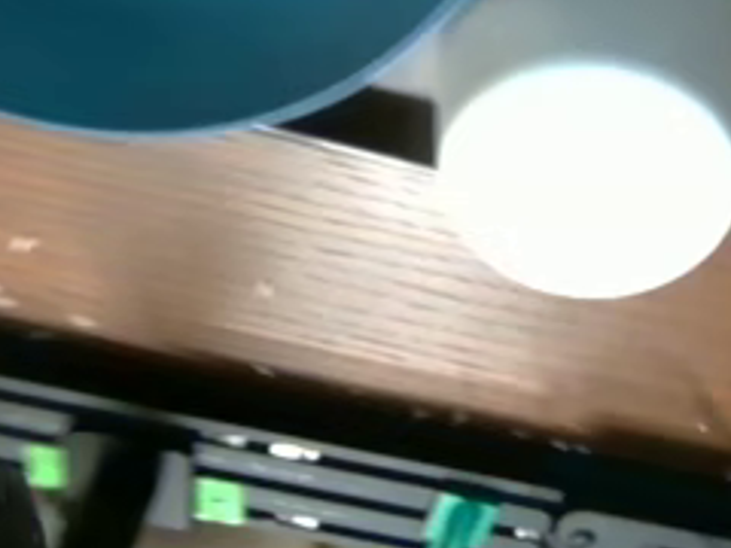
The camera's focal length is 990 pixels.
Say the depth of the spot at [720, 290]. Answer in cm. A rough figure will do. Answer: Its depth is about 29 cm.
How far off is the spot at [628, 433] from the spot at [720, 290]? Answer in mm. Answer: It comes to 75 mm.
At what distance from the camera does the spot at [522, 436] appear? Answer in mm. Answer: That's 356 mm.
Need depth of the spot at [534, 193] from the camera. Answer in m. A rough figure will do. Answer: Close to 0.18 m.
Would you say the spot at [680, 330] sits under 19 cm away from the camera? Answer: No
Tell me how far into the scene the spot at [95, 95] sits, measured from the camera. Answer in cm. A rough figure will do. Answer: Looks like 23 cm.
